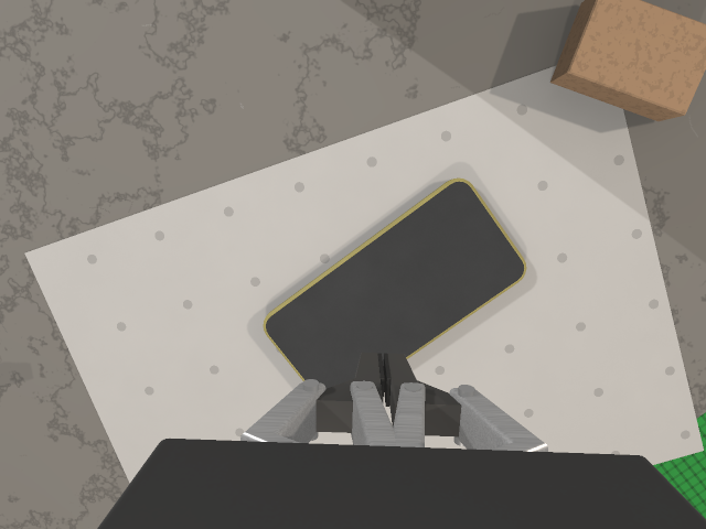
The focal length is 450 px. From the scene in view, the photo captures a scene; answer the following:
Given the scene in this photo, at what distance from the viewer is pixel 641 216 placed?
0.27 meters

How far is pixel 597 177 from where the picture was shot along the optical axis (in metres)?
0.27

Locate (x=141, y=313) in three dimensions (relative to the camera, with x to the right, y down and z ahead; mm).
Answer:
(-135, 31, 285)

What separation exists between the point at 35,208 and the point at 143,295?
0.275 feet

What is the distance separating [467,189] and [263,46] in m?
0.14

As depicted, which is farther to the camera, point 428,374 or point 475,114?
point 428,374

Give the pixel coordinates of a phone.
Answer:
(398, 287)

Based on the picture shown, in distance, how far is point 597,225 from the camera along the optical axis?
270 millimetres

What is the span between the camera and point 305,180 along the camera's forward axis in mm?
269

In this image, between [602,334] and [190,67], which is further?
[602,334]

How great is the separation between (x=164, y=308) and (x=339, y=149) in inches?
5.84

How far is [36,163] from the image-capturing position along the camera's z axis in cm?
27.1

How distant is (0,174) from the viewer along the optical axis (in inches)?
10.73

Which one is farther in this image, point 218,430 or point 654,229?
point 218,430

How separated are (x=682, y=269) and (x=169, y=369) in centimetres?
32.9

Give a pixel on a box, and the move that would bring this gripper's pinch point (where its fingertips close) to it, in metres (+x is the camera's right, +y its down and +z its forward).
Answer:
(633, 57), offset (0.136, -0.143, 0.078)

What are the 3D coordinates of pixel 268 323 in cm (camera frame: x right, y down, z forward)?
(-5.2, 3.6, 27.5)

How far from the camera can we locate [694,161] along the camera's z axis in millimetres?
263

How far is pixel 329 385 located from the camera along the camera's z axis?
11.07 inches
